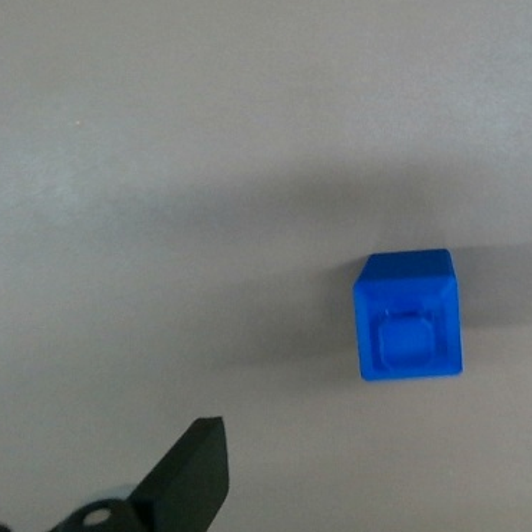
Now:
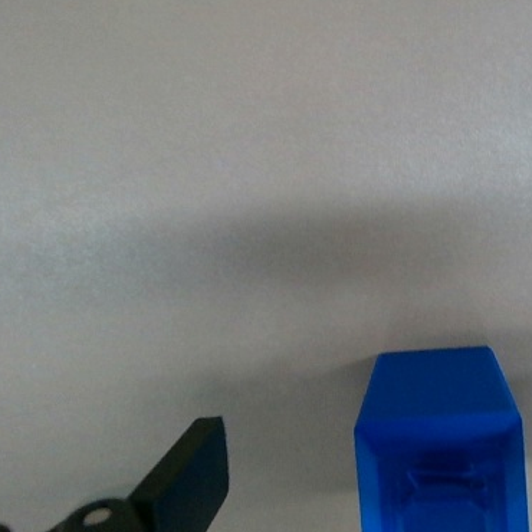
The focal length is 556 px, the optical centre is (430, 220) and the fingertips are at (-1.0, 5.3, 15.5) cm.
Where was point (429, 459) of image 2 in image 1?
[399, 304]
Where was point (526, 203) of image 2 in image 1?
[473, 148]
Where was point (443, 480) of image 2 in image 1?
[407, 315]
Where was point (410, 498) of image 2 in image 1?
[386, 319]
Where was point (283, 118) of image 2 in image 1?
[299, 86]
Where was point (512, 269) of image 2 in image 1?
[463, 194]
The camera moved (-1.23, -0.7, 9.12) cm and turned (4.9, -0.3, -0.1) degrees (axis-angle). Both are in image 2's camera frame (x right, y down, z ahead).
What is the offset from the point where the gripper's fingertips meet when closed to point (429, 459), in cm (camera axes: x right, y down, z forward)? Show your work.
In image 1: (399, 304)
Lens distortion: small
With the camera's turn undone = (399, 304) rotated by (-4.9, 0.3, 0.1) degrees = (401, 353)
Parallax in y = 353 − 459 = -106 px
Pixels from centre = 353 − 220 = 133 px
Depth = (focal length × move down − pixels from centre × move ahead) / parallax = (556 × (-0.7) − 133 × 9.12) / (-106) = (-389.2 − 1212.96) / (-106) = -1602.16 / (-106) = 15.1 cm
Right of the camera = (x − centre x) × depth / focal length = (429 − 430) × 15.1 / 556 = 0.0 cm
Down from the camera = (y − centre y) × depth / focal length = (459 − 220) × 15.1 / 556 = 6.5 cm
Offset = (right, down, depth) − fingertips = (0.0, 6.5, 15.1) − (-1.0, 5.3, 15.5) = (1.0, 1.2, -0.4) cm
Between the fingers? maybe
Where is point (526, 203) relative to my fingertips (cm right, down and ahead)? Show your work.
In image 1: (473, 148)
Lens distortion: small
With the camera's turn undone = (473, 148) rotated by (-4.9, 0.3, 0.1) degrees = (476, 196)
Parallax in x = 476 − 526 = -50 px
Pixels from centre = 476 − 430 = 46 px
Depth = (focal length × move right − pixels from centre × move ahead) / parallax = (556 × (-1.23) − 46 × 9.12) / (-50) = (-683.88 − 419.52) / (-50) = -1103.4 / (-50) = 22.1 cm
Right of the camera = (x − centre x) × depth / focal length = (526 − 430) × 22.1 / 556 = 3.8 cm
Down from the camera = (y − centre y) × depth / focal length = (203 − 220) × 22.1 / 556 = -0.7 cm
Offset = (right, down, depth) − fingertips = (3.8, -0.7, 22.1) − (-1.0, 5.3, 15.5) = (4.8, -6.0, 6.6) cm
Between the fingers? no
